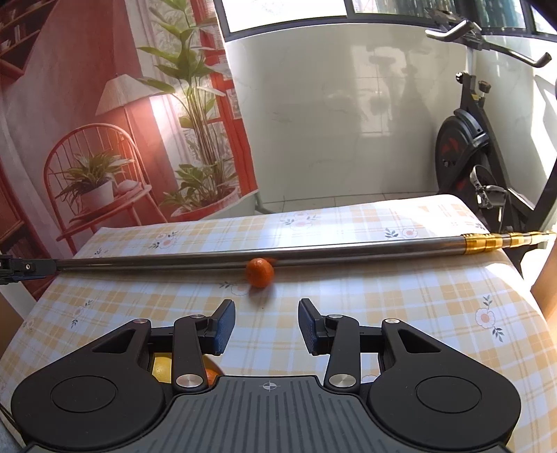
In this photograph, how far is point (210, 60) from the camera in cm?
89.9

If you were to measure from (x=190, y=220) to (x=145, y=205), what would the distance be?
22.8cm

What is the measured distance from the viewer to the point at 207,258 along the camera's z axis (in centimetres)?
39.7

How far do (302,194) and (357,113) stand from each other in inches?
22.76

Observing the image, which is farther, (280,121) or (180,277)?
(280,121)

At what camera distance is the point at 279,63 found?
107.6cm

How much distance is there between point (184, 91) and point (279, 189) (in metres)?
0.792

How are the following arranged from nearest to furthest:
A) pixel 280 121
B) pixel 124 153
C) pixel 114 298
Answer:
1. pixel 114 298
2. pixel 124 153
3. pixel 280 121

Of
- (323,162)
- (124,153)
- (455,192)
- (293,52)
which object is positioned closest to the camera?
(124,153)

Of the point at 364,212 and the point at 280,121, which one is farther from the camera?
the point at 280,121

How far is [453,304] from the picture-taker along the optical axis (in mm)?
254

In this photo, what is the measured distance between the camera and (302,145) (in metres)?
1.335

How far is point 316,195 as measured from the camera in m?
1.505

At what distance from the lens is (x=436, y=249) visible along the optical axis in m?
0.312

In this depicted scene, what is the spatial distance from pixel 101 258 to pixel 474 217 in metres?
0.753

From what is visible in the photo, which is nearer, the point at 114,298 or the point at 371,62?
the point at 114,298

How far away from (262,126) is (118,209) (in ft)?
2.754

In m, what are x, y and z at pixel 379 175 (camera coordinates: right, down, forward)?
(0.646, -0.395, 1.362)

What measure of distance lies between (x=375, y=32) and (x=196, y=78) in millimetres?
900

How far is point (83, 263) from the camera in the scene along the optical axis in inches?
18.73

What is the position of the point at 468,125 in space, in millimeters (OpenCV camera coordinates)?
(806, -476, 727)

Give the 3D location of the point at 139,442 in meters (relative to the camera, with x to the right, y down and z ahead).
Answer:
(-0.025, 0.039, 0.036)

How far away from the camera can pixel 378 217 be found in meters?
0.433
